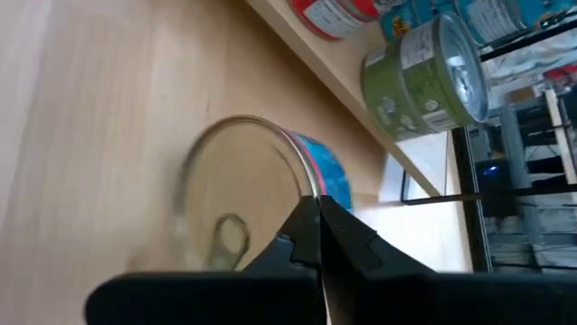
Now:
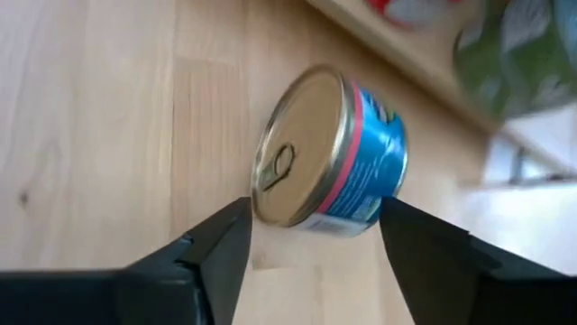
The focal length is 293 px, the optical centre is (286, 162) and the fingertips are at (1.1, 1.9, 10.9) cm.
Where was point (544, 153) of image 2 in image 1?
[418, 173]
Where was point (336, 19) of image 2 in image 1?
[262, 12]
